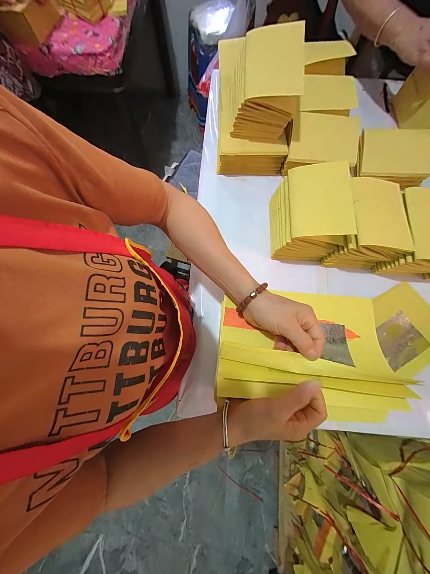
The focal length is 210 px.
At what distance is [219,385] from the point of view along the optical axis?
26.4 cm

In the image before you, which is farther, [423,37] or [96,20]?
[96,20]

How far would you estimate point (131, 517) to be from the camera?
112.3 centimetres

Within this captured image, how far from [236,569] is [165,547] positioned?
374 mm

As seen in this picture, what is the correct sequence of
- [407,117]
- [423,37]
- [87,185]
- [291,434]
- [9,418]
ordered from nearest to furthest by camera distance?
[9,418] → [87,185] → [291,434] → [423,37] → [407,117]

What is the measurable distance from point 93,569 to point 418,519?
5.142ft

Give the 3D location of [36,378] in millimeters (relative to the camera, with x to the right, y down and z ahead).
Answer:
(-117, 60, 135)

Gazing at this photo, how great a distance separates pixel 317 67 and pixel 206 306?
0.678 m

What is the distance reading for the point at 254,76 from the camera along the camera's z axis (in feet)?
1.682

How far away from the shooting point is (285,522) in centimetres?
98.9

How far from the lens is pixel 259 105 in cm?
42.7

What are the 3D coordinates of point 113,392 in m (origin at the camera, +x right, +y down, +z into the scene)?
(-0.086, 0.089, 0.175)

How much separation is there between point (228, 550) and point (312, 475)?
0.727 metres

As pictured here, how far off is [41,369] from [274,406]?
21.5cm

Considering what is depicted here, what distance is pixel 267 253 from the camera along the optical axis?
50.4 cm

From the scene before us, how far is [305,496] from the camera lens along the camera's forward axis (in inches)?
31.24

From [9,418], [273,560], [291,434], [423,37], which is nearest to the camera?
[9,418]

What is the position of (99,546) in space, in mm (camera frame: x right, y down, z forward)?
(-606, 1355, 1077)

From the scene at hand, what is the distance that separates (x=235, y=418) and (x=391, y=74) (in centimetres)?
107.2

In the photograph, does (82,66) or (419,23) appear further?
(82,66)

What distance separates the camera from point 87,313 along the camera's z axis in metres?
0.161

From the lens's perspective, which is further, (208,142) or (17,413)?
(208,142)

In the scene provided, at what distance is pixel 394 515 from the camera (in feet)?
1.588
